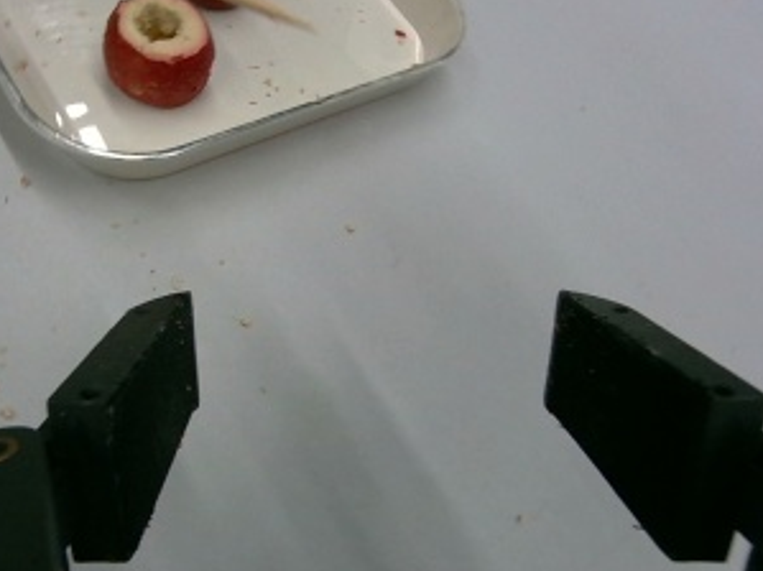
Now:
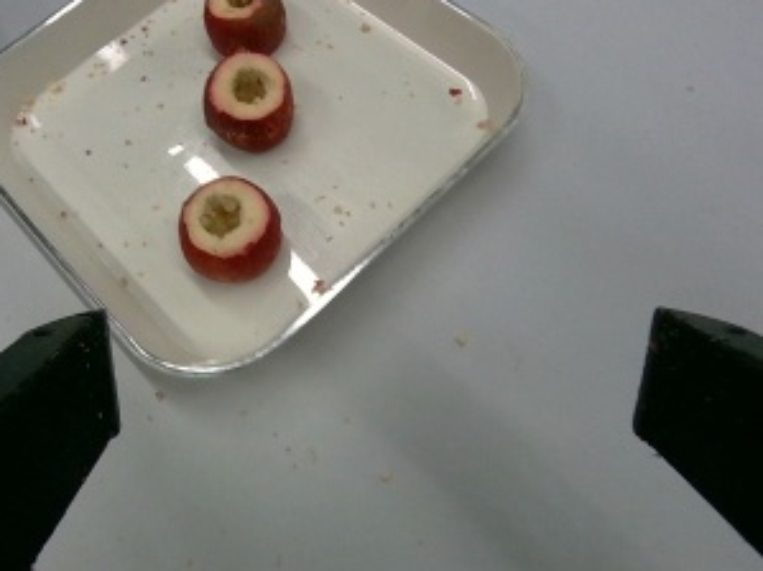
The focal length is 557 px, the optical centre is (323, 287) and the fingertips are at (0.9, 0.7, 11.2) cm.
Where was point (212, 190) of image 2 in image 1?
out of view
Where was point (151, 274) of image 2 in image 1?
[56, 67]
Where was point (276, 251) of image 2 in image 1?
[199, 87]
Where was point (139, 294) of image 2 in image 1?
[37, 81]
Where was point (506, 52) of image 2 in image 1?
[453, 7]
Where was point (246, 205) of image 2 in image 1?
[185, 25]
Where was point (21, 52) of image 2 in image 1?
out of view
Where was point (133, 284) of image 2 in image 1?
[34, 71]
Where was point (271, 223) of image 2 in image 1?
[206, 49]
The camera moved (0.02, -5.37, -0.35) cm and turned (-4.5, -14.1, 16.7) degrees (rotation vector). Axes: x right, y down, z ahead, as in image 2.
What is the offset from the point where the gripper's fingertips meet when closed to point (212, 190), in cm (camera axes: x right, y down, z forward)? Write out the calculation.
Same point in image 1: out of view, so can't triangulate
Depth by eye ~ 16.2 cm
Right of the camera = (x - centre x) * depth / focal length = (212 - 323) * 16.2 / 557 = -3.2 cm
Down from the camera = (y - centre y) * depth / focal length = (190 - 287) * 16.2 / 557 = -2.8 cm
From the fingertips = (right, down, depth) - fingertips = (-3.2, -2.8, 16.2) - (0.9, 0.7, 11.2) = (-4.1, -3.5, 5.0) cm
Would closing now pinch that exact spot? no
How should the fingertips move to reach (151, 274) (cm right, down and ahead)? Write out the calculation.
Same point in image 1: (56, 67)
Lens distortion: small
With the camera's turn undone = (56, 67) rotated by (4.5, 14.1, -16.7) degrees = (150, 101)
Shift in y = 101 - 274 = -173 px
Pixels from centre = 101 - 287 = -186 px
Depth = (focal length * move down - pixels from centre * move ahead) / shift = (557 * (-5.37) - (-186) * (-0.35)) / (-173) = (-2991.09 - 65.1) / (-173) = -3056.19 / (-173) = 17.7 cm
Right of the camera = (x - centre x) * depth / focal length = (151 - 323) * 17.7 / 557 = -5.5 cm
Down from the camera = (y - centre y) * depth / focal length = (274 - 287) * 17.7 / 557 = -0.4 cm
From the fingertips = (right, down, depth) - fingertips = (-5.5, -0.4, 17.7) - (0.9, 0.7, 11.2) = (-6.4, -1.1, 6.5) cm
Would closing now pinch that exact spot? no
